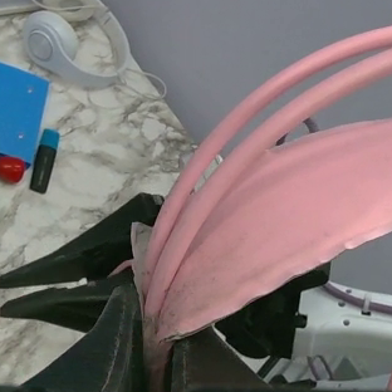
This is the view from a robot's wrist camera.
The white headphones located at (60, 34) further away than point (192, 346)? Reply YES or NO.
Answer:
YES
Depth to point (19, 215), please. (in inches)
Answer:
26.2
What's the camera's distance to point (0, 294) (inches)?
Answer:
23.6
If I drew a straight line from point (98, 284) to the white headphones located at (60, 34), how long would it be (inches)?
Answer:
21.9
